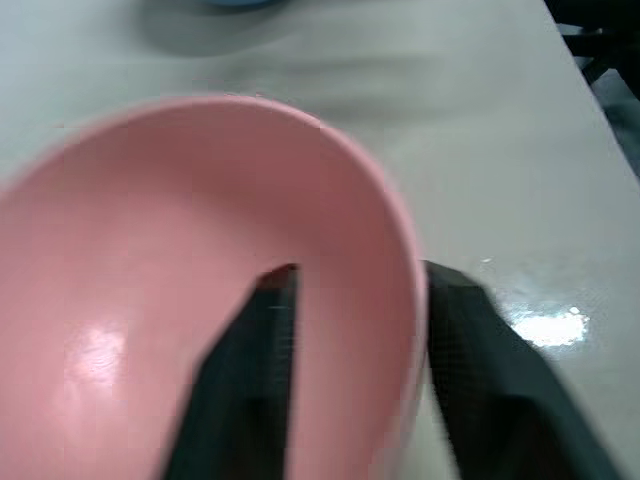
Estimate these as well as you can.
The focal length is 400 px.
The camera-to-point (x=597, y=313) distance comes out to 0.138 m.
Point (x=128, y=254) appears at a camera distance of 0.153 m.
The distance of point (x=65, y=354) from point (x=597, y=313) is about 0.192 m.
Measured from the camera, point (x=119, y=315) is 0.152 m away.
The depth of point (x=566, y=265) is 0.148 m.
